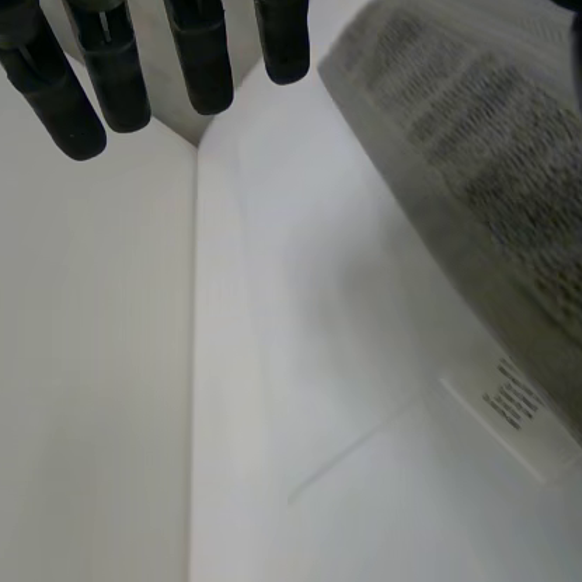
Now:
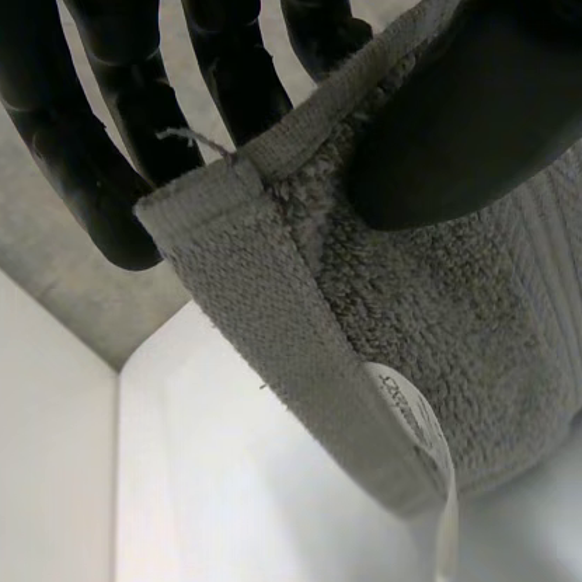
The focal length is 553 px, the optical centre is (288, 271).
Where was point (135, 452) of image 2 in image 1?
[211, 218]
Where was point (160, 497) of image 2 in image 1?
[233, 257]
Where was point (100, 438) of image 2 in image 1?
[176, 209]
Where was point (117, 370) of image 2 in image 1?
[194, 145]
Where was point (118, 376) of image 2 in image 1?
[196, 150]
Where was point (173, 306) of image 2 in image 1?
[246, 64]
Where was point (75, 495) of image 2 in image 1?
[146, 262]
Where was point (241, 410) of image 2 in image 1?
[316, 150]
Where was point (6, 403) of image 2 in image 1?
[59, 171]
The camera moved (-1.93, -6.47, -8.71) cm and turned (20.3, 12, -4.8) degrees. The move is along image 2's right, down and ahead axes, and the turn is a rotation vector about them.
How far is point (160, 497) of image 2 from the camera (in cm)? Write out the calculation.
In image 1: (233, 257)
Lens distortion: small
Corrected for the turn = (233, 257) rotated by (-20.3, -12, 4.8) degrees = (97, 454)
Disparity in x = 97 - 160 = -63 px
Pixels from centre = 97 - 288 = -191 px
Depth = (focal length × move right - pixels from centre × move ahead) / disparity = (553 × (-1.93) - (-191) × (-8.71)) / (-63) = (-1067.29 - 1663.61) / (-63) = -2730.9 / (-63) = 43.3 cm
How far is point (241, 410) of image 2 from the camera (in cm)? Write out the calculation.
In image 1: (316, 150)
Lens distortion: small
Corrected for the turn = (316, 150) rotated by (-20.3, -12, 4.8) degrees = (200, 346)
Disparity in y = 346 - 410 = -64 px
Pixels from centre = 346 - 271 = 75 px
Depth = (focal length × move down - pixels from centre × move ahead) / disparity = (553 × (-6.47) - 75 × (-8.71)) / (-64) = (-3577.91 - (-653.25)) / (-64) = -2924.66 / (-64) = 45.7 cm
